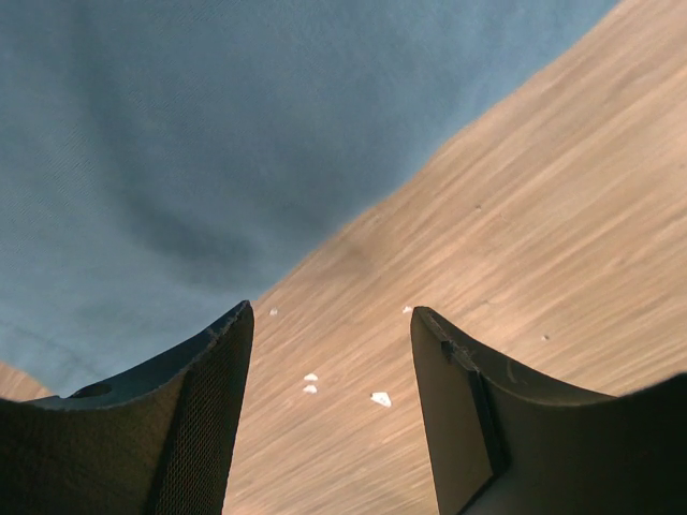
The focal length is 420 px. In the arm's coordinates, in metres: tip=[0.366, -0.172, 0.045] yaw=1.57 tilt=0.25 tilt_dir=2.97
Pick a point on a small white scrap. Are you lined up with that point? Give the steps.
Small white scrap: at (380, 397)
Going straight down, the gripper lands at: (332, 263)
Gap right in the image ≈ 0.026 m
Gap up in the image ≈ -0.098 m
Image right, in the arm's axes = (cos(yaw), sin(yaw)) = (cos(1.57), sin(1.57)) = (0.001, 1.000)
Image up, in the arm's axes = (-sin(yaw), cos(yaw)) = (-1.000, 0.001)
Move = gap right × image right + gap up × image up = 0.026 × (0.001, 1.000) + (-0.098) × (-1.000, 0.001) = (0.098, 0.026) m
Goal = tip + move = (0.366, -0.172) + (0.098, 0.026) = (0.464, -0.146) m
Distance to move = √(0.098² + 0.026²) = 0.101 m
Lined up (within 0.02 m)? 0.101 ≥ 0.02, so no
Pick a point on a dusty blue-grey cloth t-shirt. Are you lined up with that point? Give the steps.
Dusty blue-grey cloth t-shirt: at (189, 142)
Going straight down, the gripper lands at: (332, 263)
Gap right in the image ≈ -0.046 m
Gap up in the image ≈ 0.053 m
Image right, in the arm's axes = (cos(yaw), sin(yaw)) = (cos(1.57), sin(1.57)) = (0.001, 1.000)
Image up, in the arm's axes = (-sin(yaw), cos(yaw)) = (-1.000, 0.001)
Move = gap right × image right + gap up × image up = -0.046 × (0.001, 1.000) + 0.053 × (-1.000, 0.001) = (-0.053, -0.046) m
Goal = tip + move = (0.366, -0.172) + (-0.053, -0.046) = (0.313, -0.218) m
Distance to move = √((-0.053)² + (-0.046)²) = 0.070 m
Lined up (within 0.02 m)? 0.070 ≥ 0.02, so no
